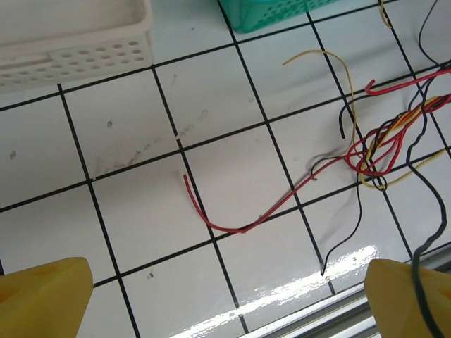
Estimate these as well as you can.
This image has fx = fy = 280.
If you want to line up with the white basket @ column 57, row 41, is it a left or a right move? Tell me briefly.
Left, I think.
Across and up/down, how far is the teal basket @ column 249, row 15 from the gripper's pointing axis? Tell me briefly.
Shift 2.2 centimeters right and 8.8 centimeters up.
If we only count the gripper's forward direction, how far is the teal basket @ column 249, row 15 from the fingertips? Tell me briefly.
24.2 centimeters more.
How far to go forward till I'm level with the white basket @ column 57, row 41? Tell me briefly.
Approximately 17.1 centimeters.
